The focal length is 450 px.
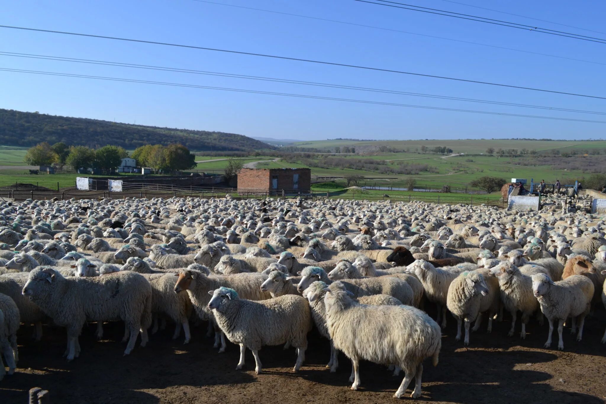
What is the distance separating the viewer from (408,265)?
1007 centimetres

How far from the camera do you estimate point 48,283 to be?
7.52 metres

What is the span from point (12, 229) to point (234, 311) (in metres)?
12.1

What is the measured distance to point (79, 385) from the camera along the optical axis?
21.2 ft

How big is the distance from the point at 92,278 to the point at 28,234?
771 cm

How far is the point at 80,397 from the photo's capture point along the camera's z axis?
20.1ft

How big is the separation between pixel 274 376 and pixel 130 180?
5616 cm

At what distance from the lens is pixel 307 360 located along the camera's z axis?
288 inches

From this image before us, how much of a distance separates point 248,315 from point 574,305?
19.3 feet

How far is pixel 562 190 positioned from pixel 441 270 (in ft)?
140

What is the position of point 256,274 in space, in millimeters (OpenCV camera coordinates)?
(-913, 1414, 8750)

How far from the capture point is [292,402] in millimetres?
5984

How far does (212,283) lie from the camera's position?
26.9 feet

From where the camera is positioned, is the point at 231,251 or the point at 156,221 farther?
the point at 156,221

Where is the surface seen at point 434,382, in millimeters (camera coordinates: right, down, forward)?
(1920, 2629, 6508)

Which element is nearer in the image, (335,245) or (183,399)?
(183,399)

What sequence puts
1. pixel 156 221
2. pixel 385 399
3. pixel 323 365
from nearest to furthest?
pixel 385 399, pixel 323 365, pixel 156 221

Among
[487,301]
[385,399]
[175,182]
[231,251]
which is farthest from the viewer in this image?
[175,182]

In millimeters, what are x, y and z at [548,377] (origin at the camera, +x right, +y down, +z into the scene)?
(3664, 2612, 6660)

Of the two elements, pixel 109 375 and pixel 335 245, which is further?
pixel 335 245

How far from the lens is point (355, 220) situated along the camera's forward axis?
2308cm

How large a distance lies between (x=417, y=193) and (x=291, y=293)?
5260 cm

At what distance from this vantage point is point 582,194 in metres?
45.5
